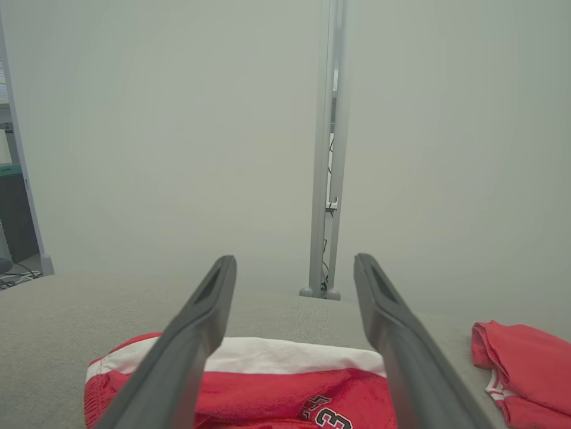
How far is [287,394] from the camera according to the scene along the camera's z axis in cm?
23.0

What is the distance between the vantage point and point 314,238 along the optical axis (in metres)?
0.80

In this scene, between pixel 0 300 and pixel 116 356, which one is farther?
pixel 0 300

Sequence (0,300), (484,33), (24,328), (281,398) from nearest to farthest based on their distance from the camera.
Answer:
(281,398) < (24,328) < (0,300) < (484,33)

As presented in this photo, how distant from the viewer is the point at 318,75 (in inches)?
28.57

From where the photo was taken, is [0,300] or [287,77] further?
[287,77]

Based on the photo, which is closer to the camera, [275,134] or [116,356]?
[116,356]

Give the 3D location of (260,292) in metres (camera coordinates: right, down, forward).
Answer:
(-0.047, 0.142, 0.516)

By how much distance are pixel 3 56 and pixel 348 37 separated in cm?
106.7

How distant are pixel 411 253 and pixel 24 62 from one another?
128.2 centimetres

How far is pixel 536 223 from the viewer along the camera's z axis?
654 mm

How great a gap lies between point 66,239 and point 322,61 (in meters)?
1.00

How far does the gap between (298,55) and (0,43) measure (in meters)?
0.97

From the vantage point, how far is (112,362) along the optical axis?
0.24 m

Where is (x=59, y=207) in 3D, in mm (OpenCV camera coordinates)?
(-765, -24, 990)

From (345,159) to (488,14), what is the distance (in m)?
0.41

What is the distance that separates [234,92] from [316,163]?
27.8 cm

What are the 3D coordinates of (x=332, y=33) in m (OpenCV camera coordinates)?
(0.108, -0.415, 0.700)

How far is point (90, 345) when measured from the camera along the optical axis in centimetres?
35.1

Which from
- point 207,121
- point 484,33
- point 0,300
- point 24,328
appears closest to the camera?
point 24,328

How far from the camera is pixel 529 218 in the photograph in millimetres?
656

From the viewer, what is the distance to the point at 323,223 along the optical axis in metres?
0.79

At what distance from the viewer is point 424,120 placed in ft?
2.25
